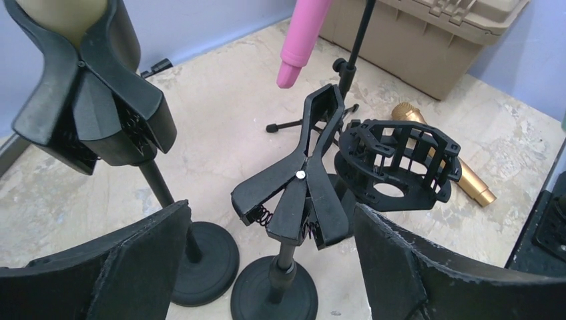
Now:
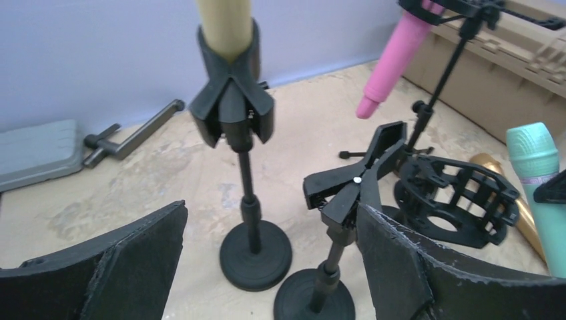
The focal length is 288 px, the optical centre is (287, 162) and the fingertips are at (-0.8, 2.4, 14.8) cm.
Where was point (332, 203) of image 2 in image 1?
[278, 213]
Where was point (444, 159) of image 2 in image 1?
[382, 122]
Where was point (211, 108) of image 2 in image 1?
[57, 122]
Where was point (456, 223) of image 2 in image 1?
[402, 186]
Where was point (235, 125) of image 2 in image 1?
[111, 140]
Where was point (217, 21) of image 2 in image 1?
out of view
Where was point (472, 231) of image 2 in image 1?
[419, 191]
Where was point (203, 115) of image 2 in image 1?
[44, 135]
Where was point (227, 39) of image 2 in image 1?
[62, 4]
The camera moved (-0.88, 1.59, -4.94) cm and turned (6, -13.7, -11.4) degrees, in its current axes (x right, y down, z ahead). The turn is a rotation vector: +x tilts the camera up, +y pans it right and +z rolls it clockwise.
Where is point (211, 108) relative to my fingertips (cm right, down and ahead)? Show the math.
Same point in image 1: (57, 122)
Lens distortion: small
Corrected for the turn = (57, 122) rotated by (-6, 13.7, 11.4) degrees = (163, 124)
Shift in x = 163 - 211 = -48 px
Pixels from centre = 163 - 287 = -124 px
Depth = (focal length * move right - pixels from centre * move ahead) / shift = (288 * (-0.88) - (-124) * (-4.94)) / (-48) = (-253.44 - 612.56) / (-48) = -866 / (-48) = 18.0 cm
Right of the camera = (x - centre x) * depth / focal length = (211 - 287) * 18.0 / 288 = -4.8 cm
Down from the camera = (y - centre y) * depth / focal length = (108 - 162) * 18.0 / 288 = -3.4 cm
From the fingertips = (right, down, depth) - fingertips = (-4.8, -3.4, 18.0) - (-0.8, 2.4, 14.8) = (-4.0, -5.8, 3.2) cm
Is that point where the fingertips would close? no
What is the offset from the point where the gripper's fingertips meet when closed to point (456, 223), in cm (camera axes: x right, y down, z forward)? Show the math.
Same point in image 1: (402, 186)
Lens distortion: small
Corrected for the turn = (402, 186) rotated by (-6, 13.7, 11.4) degrees = (483, 256)
Shift in y = 256 - 223 = 33 px
Pixels from centre = 256 - 162 = 94 px
Depth = (focal length * move down - pixels from centre * move ahead) / shift = (288 * 1.59 - 94 * (-4.94)) / 33 = (457.92 - (-464.36)) / 33 = 922.28 / 33 = 27.9 cm
Right of the camera ≈ 16.6 cm
Down from the camera ≈ 5.9 cm
From the fingertips = (right, down, depth) - fingertips = (16.6, 5.9, 27.9) - (-0.8, 2.4, 14.8) = (17.4, 3.5, 13.1) cm
Is that point where the fingertips would close? no
